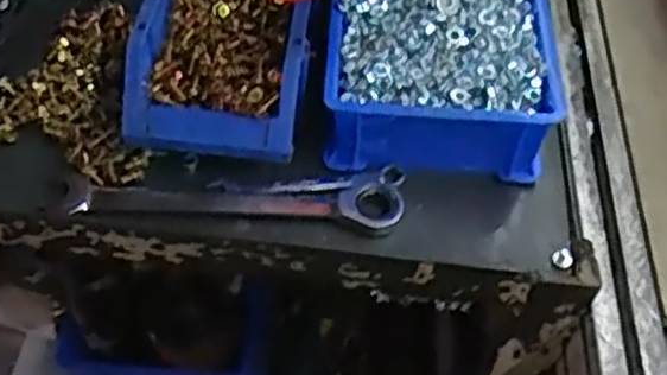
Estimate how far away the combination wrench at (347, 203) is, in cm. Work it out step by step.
Opposite edges: (66, 185), (404, 203)
Actual span parallel to the image plane ≈ 22.1 cm
Apparent span = √((404 - 66)² + (203 - 185)²) = 338 px
Focal length ≈ 820 px
Distance = focal length · actual span / apparent span = 820 · 22.1 / 338 = 53.6 cm
